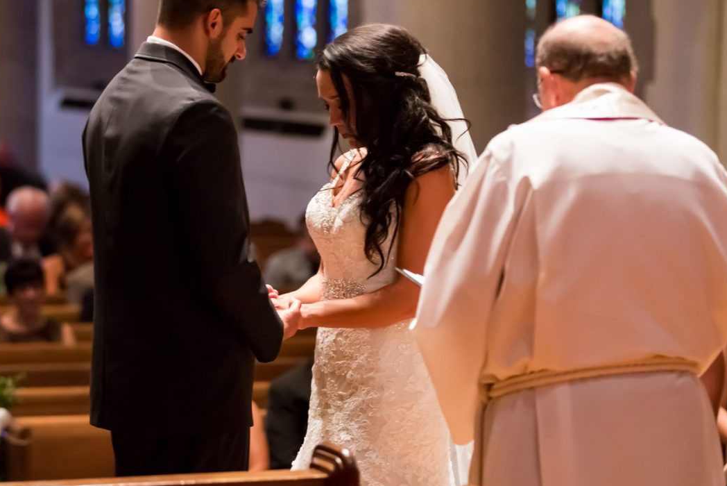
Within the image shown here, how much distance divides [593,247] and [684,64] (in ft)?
23.2

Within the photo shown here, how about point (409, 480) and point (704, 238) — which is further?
point (409, 480)

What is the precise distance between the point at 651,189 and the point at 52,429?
359 centimetres

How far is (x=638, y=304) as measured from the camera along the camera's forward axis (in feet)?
11.0

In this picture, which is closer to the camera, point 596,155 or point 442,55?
point 596,155

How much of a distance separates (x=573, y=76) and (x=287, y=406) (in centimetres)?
307

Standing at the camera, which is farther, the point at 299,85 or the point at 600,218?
the point at 299,85

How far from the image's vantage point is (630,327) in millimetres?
3347

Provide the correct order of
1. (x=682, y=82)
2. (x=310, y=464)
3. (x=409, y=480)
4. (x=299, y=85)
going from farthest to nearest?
(x=299, y=85) → (x=682, y=82) → (x=409, y=480) → (x=310, y=464)

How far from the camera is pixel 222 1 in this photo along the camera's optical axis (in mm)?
3669

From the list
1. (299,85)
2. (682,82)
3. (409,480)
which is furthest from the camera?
(299,85)

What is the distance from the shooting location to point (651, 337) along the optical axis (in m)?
3.36

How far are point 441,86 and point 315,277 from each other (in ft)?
2.30

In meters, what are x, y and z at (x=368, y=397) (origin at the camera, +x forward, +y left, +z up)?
(4.07, -0.01, -0.42)

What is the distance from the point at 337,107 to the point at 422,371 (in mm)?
772

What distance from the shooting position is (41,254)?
1253 centimetres

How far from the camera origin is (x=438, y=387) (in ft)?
11.3

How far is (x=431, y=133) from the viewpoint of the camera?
393 centimetres

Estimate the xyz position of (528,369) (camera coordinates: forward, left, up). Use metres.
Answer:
(3.43, -0.38, -0.29)

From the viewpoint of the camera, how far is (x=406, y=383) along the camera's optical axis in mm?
4087

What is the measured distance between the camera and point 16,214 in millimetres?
12515

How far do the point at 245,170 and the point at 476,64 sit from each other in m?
8.08

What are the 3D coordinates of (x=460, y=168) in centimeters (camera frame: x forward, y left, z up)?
(403, -26, 20)
